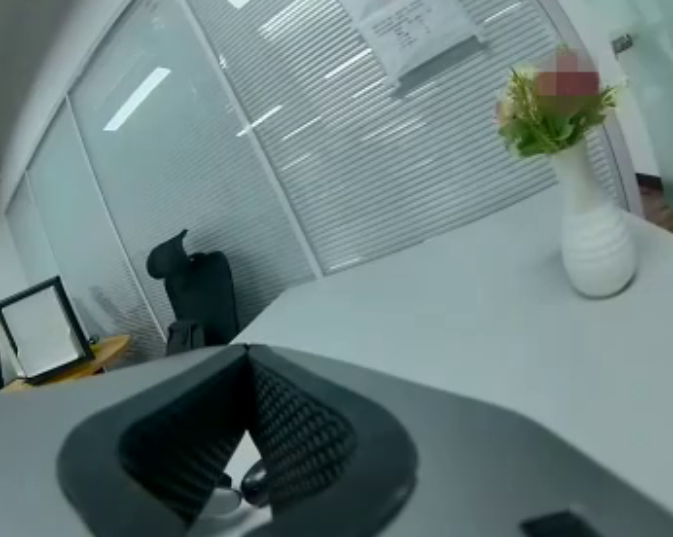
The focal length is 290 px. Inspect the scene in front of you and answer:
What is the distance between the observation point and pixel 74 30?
38.26 inches

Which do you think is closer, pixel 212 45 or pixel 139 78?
pixel 212 45

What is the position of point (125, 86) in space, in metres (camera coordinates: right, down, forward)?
(-1.069, -0.931, 1.071)

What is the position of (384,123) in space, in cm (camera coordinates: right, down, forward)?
(17.6, -47.1, 92.1)

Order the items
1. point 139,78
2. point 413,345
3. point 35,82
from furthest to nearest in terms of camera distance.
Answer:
1. point 35,82
2. point 139,78
3. point 413,345

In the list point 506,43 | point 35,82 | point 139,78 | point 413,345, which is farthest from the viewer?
point 35,82

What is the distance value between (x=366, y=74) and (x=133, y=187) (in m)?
1.300

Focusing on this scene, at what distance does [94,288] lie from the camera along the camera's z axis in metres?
1.713

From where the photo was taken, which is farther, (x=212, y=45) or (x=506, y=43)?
(x=212, y=45)

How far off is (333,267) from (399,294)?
0.462 m

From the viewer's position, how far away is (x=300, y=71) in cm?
90.1

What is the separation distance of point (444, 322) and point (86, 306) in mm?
2503

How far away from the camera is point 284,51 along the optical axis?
0.881 m

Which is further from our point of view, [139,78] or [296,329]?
[139,78]

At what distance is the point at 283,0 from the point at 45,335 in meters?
1.871

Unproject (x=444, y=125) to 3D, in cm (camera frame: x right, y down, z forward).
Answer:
(36.6, -43.8, 88.4)

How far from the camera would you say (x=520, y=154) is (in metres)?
0.361

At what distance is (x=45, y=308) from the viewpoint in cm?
101.1

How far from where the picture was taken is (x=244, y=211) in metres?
1.162

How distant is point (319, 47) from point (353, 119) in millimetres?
290

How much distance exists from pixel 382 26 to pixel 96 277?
2.244 meters

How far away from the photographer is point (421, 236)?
3.388ft

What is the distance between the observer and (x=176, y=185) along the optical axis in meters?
1.206
